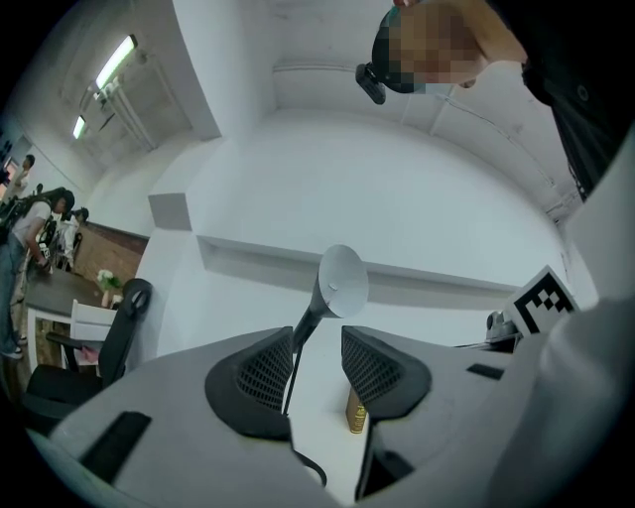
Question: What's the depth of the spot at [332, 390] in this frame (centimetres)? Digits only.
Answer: 54.7

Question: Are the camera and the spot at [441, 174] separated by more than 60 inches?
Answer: No.

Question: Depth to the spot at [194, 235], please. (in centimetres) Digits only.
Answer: 66.6

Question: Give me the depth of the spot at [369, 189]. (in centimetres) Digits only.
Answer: 78.4

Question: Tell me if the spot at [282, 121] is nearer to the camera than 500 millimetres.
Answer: No.

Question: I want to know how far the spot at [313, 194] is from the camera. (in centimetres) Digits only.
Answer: 76.2

